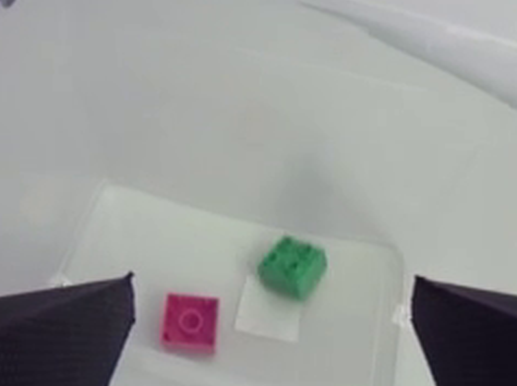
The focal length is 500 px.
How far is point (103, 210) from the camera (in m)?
0.34
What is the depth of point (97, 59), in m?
0.27
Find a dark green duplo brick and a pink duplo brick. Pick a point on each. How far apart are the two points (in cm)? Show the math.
Dark green duplo brick: at (297, 262), depth ≈ 31.3 cm
Pink duplo brick: at (190, 321), depth ≈ 28.3 cm
Gap in the image plane ≈ 7.1 cm
Depth gap = 31.3 - 28.3 = 3.0 cm
Distance = √(gap in the image plane² + depth gap²) = √(7.1² + 3.0²) = 7.7 cm
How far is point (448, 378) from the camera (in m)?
0.09
